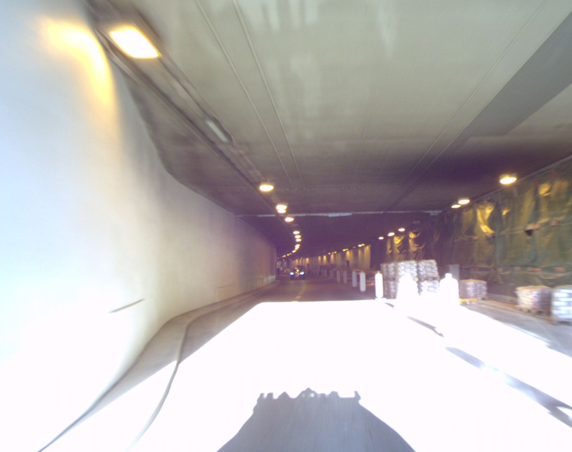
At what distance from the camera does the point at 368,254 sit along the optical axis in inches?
1896

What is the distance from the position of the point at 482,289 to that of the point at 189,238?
37.1ft

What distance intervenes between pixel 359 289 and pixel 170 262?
605 inches

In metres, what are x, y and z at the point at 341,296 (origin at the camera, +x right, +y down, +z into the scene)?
(3.08, 3.81, 19.86)

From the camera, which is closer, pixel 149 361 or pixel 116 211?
pixel 116 211

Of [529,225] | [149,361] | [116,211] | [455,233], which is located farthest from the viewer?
[455,233]

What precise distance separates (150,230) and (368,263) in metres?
41.1

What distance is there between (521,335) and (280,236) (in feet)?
90.0

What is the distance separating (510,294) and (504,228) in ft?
8.31

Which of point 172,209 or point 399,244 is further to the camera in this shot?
point 399,244

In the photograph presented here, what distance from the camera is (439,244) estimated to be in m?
21.5

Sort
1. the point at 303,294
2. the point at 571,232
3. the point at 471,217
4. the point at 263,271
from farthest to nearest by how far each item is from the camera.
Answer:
1. the point at 263,271
2. the point at 303,294
3. the point at 471,217
4. the point at 571,232

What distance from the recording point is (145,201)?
27.4 ft

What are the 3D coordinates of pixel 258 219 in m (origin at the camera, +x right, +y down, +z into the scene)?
(-1.37, -0.29, 22.02)

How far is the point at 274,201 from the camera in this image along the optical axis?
52.3 feet

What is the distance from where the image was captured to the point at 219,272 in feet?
57.1

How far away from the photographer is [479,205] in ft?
52.5

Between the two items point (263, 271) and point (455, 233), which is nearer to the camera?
point (455, 233)

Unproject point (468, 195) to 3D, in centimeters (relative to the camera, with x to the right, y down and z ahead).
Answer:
(772, -127, 1512)

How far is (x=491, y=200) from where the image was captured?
581 inches

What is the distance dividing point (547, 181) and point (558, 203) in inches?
40.6

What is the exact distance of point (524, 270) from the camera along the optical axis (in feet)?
39.0

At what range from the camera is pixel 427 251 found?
79.3 feet
